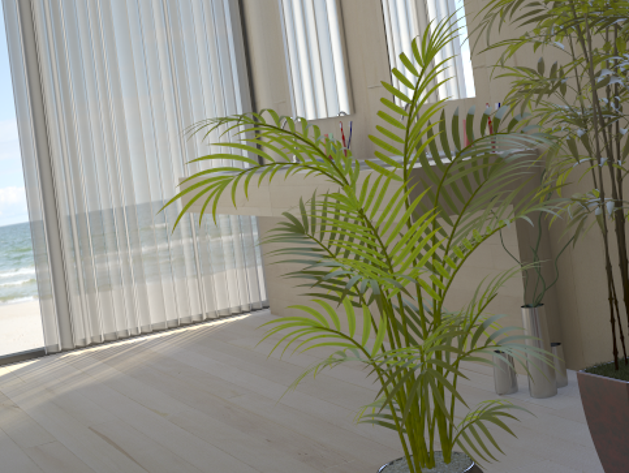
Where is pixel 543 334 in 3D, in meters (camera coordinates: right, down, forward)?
(0.73, 0.31, 3.69)

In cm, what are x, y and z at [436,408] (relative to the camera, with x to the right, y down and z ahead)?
(26, 36, 249)

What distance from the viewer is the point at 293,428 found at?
12.6 feet

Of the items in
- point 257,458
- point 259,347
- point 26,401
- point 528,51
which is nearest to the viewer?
point 257,458

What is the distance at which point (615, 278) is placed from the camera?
3.69 metres

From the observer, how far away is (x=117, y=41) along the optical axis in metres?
5.91

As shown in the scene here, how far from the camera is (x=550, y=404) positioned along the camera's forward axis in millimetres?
3620

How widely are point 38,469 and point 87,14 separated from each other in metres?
2.69

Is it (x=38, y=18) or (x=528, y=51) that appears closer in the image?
(x=528, y=51)

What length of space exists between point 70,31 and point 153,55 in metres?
0.42

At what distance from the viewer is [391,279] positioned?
2.21 metres

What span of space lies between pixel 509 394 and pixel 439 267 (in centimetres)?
155

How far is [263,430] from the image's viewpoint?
3.86m

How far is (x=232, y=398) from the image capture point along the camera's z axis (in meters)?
4.39

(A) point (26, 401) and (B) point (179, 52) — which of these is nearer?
(A) point (26, 401)

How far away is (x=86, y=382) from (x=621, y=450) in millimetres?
2875

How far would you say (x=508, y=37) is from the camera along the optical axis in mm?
4003

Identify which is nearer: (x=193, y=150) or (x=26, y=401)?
(x=26, y=401)

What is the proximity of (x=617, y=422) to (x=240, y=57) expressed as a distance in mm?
3809

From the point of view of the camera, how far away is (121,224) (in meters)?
5.92

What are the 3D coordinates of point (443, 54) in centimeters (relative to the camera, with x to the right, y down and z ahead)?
(50, -71, 444)

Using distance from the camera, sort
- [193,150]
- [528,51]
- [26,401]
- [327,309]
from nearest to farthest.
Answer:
[327,309], [528,51], [26,401], [193,150]

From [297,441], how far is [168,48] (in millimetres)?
2874
